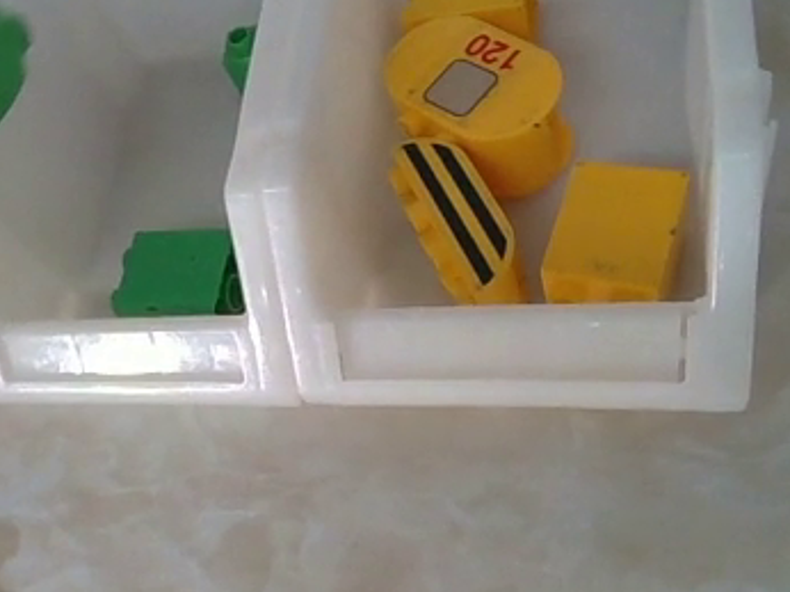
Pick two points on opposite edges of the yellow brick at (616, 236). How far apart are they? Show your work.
Physical span ≈ 3.4 cm
Edge pixels: (553, 229), (680, 244)
Span in pixels = √((680 - 553)² + (244 - 229)²) = 128 px
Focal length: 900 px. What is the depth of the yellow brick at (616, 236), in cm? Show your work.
Depth = focal length × physical span / span in pixels = 900 × 3.4 / 128 = 23.9 cm
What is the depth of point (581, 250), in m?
0.248
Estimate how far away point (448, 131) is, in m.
0.280
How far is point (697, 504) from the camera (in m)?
0.243
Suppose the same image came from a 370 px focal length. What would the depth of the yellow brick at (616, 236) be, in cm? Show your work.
Depth = focal length × physical span / span in pixels = 370 × 3.4 / 128 = 9.8 cm
